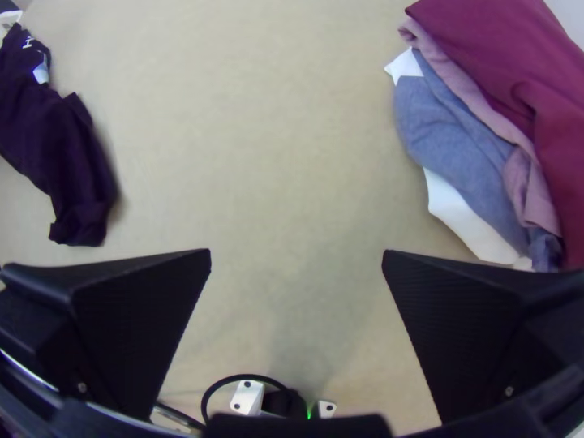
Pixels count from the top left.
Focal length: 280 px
> Which one is farther, camera-wise: the spot at pixel [517, 92] or the spot at pixel [60, 177]? Tell me briefly.
The spot at pixel [60, 177].
> Tell me how far into the scene the spot at pixel [220, 375] sits, measured from the camera. Tell me briefly.
That's 11.1 inches.
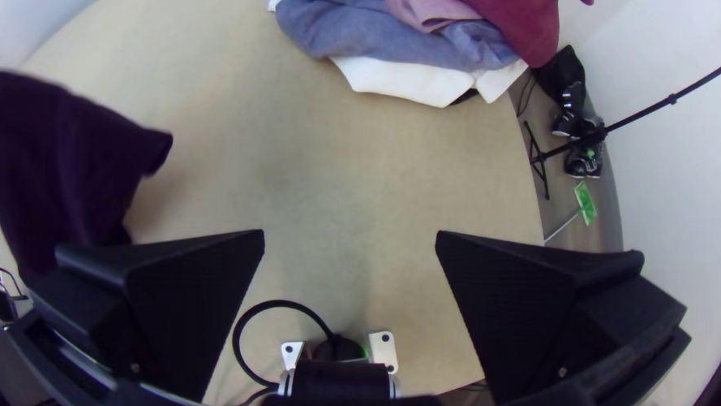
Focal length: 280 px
> Which one is farther, camera-wise: the spot at pixel [411, 273] or the spot at pixel [500, 276]? Tell me briefly.
The spot at pixel [411, 273].
> Tell me how far into the scene the spot at pixel [411, 162] sits, measured from the camera. Tell me briefly.
That's 11.1 inches.
